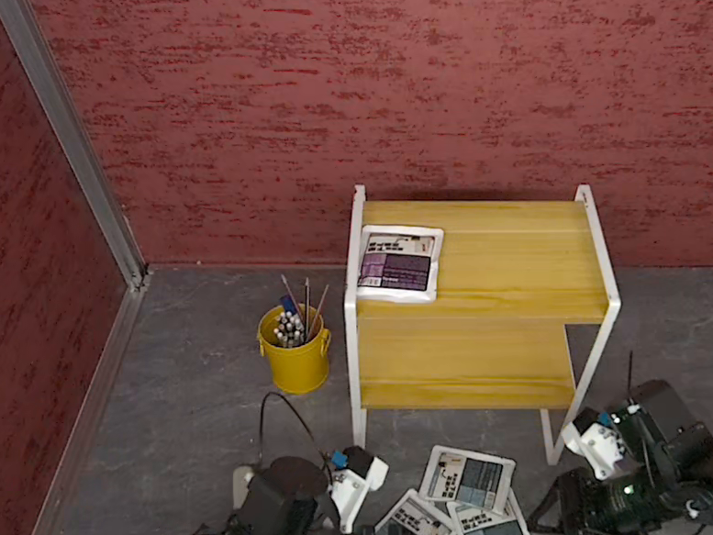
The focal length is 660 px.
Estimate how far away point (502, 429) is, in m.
1.026
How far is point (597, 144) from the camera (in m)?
1.061
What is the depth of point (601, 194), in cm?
115.1
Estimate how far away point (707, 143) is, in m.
1.061
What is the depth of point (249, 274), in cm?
122.6
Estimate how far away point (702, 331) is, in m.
1.150
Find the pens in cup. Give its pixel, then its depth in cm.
(293, 329), 92.5 cm
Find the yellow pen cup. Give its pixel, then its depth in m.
(302, 369), 1.027 m
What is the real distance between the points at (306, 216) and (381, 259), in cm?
45.9
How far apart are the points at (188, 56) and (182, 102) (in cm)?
7.9
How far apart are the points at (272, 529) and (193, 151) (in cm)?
71.3
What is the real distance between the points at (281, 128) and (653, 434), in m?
0.739
